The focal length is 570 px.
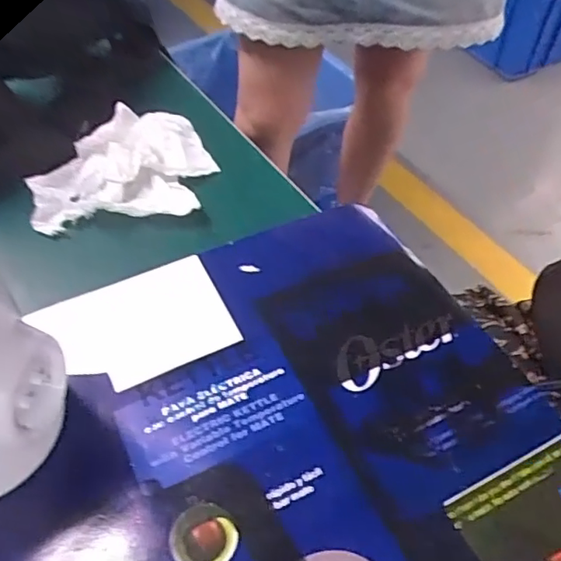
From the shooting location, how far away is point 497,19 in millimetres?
733

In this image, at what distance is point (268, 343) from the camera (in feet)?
0.897

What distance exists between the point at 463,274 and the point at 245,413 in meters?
1.169

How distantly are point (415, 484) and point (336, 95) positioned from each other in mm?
1137

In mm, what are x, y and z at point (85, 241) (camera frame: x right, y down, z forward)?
(-105, -21, 307)

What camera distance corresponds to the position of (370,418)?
254mm

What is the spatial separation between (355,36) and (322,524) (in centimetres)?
64.0

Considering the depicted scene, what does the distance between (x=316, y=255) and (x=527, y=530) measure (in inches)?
6.30

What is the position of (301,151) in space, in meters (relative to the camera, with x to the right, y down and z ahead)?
(0.040, -0.247, 1.099)

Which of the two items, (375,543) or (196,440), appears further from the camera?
(196,440)

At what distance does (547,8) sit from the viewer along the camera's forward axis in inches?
61.05

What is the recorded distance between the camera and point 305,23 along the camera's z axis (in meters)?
0.693

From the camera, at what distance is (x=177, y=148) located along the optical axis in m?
0.342

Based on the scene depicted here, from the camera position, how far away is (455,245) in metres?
1.329

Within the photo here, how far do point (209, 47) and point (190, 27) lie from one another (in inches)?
30.81

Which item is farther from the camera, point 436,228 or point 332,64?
point 436,228

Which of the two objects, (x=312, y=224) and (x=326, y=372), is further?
(x=312, y=224)

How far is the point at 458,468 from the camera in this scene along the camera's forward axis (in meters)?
0.241

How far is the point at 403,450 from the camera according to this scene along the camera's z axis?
0.807 ft

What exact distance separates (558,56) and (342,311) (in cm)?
183.1

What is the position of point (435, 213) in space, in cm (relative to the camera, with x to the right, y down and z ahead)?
(36.0, -15.6, 132.7)

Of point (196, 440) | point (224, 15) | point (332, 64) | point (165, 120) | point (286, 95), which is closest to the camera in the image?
point (196, 440)

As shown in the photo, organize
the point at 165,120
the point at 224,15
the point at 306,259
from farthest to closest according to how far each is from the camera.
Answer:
the point at 224,15 > the point at 165,120 > the point at 306,259
